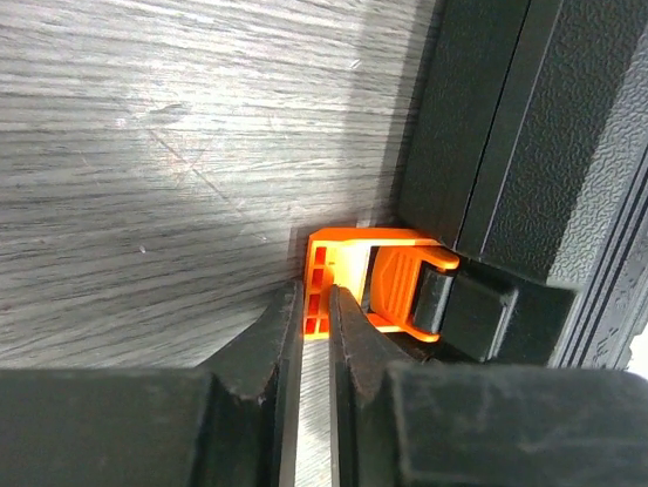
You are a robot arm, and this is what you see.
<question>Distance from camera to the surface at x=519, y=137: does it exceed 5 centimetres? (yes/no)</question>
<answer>yes</answer>
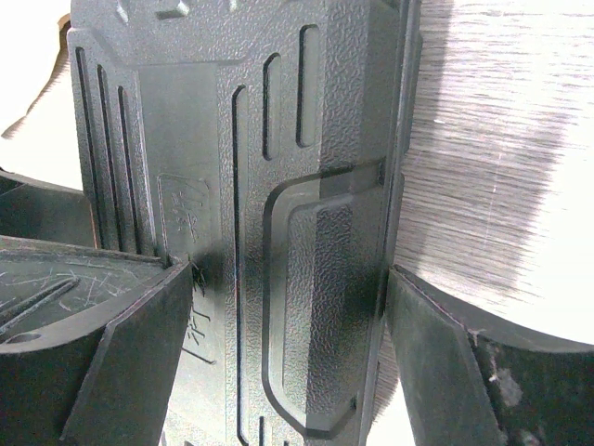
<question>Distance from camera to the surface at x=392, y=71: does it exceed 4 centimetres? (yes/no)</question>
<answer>yes</answer>
